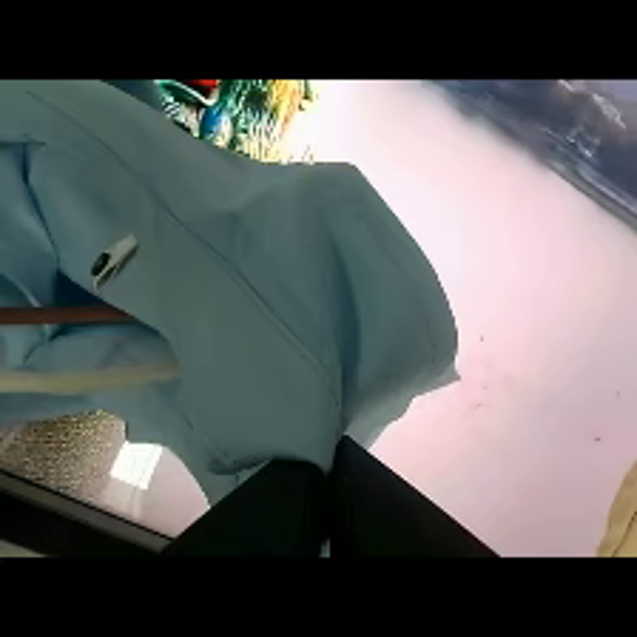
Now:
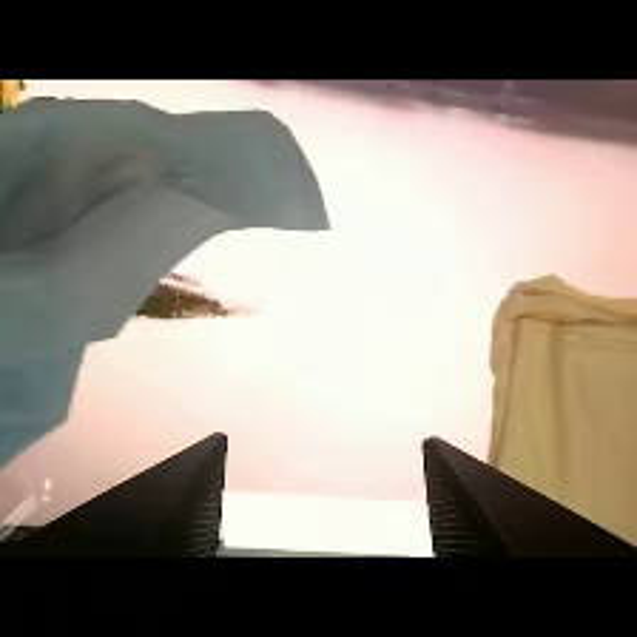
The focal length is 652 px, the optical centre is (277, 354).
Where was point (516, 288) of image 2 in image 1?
out of view
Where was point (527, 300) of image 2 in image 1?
out of view
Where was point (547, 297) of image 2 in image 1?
out of view
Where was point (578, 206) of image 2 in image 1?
out of view
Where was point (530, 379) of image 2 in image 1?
out of view
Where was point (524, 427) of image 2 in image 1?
out of view
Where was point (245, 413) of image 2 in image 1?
hidden
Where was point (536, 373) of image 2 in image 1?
out of view
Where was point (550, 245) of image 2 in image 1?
out of view
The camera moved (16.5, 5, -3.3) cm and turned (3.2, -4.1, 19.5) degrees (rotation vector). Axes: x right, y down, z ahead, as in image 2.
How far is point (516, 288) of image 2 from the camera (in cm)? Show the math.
Match in image 1: out of view, so can't triangulate
Depth by eye: about 55.4 cm
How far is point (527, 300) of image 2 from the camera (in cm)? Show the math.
Match in image 1: out of view, so can't triangulate
Depth by eye: about 55.3 cm
